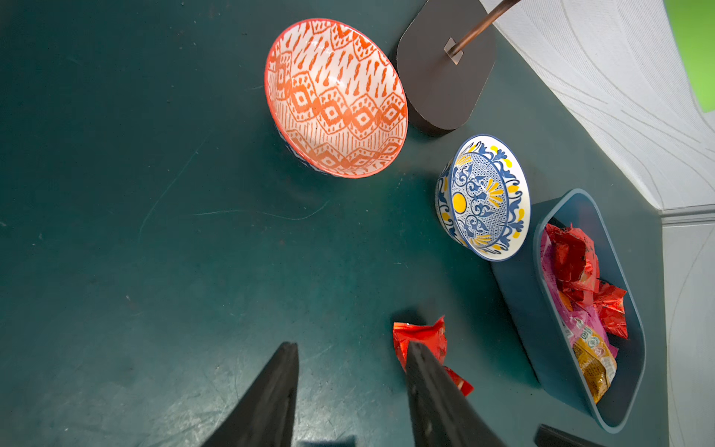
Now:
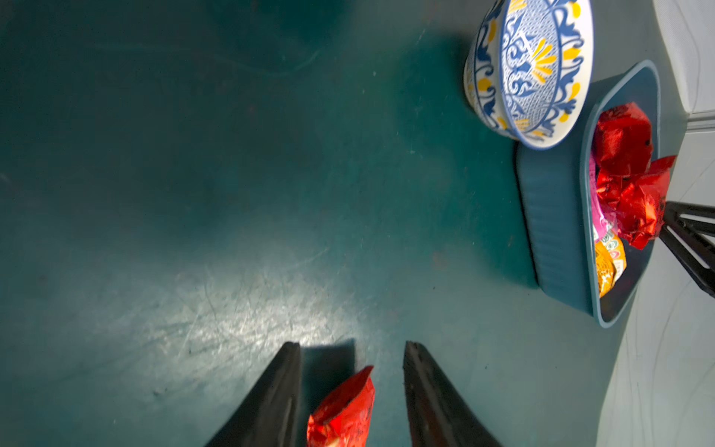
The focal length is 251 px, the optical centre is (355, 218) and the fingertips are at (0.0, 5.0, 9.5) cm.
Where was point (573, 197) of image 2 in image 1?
[539, 298]
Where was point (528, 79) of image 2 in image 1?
[487, 204]
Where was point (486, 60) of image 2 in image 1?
[444, 202]
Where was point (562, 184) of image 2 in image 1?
[528, 286]
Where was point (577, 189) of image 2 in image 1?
[540, 291]
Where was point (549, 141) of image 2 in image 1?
[505, 254]
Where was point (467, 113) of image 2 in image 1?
[441, 230]
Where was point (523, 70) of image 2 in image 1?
[481, 198]
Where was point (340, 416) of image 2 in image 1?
out of view
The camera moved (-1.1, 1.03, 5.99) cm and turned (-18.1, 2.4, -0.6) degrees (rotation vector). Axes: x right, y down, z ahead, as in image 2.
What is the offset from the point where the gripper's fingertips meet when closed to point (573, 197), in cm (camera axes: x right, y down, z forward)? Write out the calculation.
Match in image 1: (539, 298)
Lens distortion: small
Corrected for the turn = (539, 298) rotated by (18.1, -2.4, 0.6) degrees = (515, 217)
Parallax in x = 515 − 573 = -58 px
Pixels from centre = 515 − 355 = 160 px
Depth = (focal length × move right − pixels from centre × move ahead) ÷ parallax = (251 × (-1.1) − 160 × 5.99) ÷ (-58) = (-276.1 − 958.4) ÷ (-58) = -1234.5 ÷ (-58) = 21.3 cm
Right of the camera ≈ 18.6 cm
Down from the camera ≈ -1.6 cm
From the fingertips = (right, down, depth) − fingertips = (18.6, -1.6, 21.3) − (0.0, 5.0, 9.5) = (18.6, -6.6, 11.8) cm
Would the fingertips close on that exact spot? no
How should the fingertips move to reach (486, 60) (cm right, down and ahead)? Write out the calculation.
Match in image 1: (444, 202)
Lens distortion: small, but non-square pixels can throw off triangulation
Estimated depth ≈ 16.4 cm
Right of the camera ≈ 8.6 cm
Down from the camera ≈ -9.7 cm
From the fingertips = (right, down, depth) − fingertips = (8.6, -9.7, 16.4) − (0.0, 5.0, 9.5) = (8.6, -14.7, 6.9) cm
Would the fingertips close on that exact spot? no
